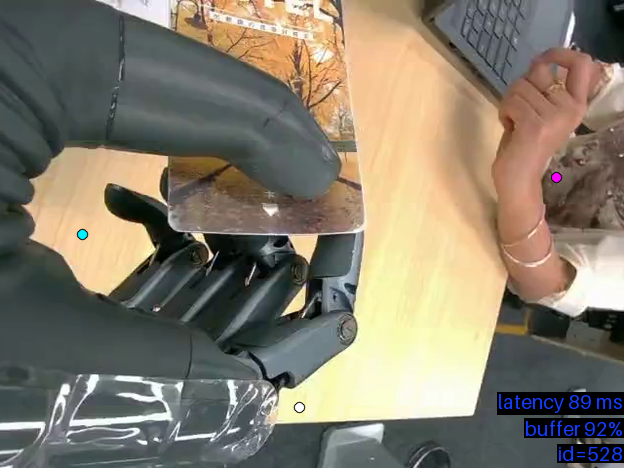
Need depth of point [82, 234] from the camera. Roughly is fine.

approx. 220 mm

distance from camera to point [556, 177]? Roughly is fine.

approx. 726 mm

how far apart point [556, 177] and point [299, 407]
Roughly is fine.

approx. 634 mm

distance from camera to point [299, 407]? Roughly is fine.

approx. 334 mm

